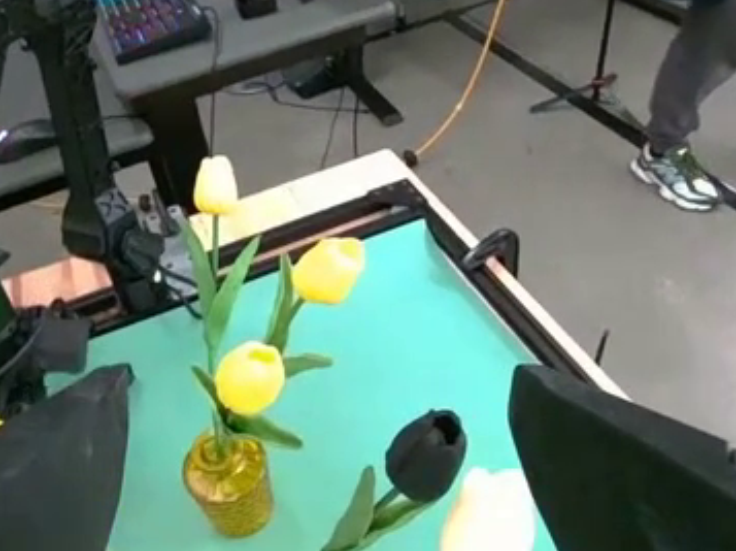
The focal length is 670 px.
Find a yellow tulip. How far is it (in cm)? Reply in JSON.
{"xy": [213, 186], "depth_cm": 48.3}
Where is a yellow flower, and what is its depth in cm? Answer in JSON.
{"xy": [250, 370], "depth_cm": 35.0}
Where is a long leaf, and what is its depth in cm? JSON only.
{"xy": [219, 316], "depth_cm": 50.1}
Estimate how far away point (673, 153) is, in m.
2.011
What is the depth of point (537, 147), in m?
2.330
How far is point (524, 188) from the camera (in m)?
2.186
